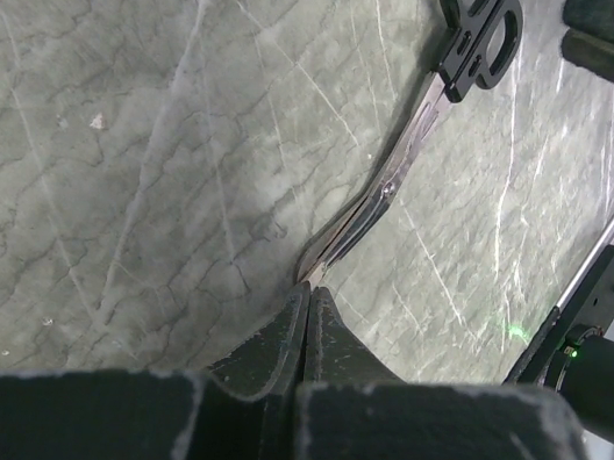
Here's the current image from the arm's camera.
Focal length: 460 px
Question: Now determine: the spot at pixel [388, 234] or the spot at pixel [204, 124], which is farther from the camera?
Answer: The spot at pixel [388, 234].

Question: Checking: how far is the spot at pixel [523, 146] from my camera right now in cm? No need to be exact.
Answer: 23 cm.

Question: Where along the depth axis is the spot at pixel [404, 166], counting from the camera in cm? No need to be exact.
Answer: 17 cm.

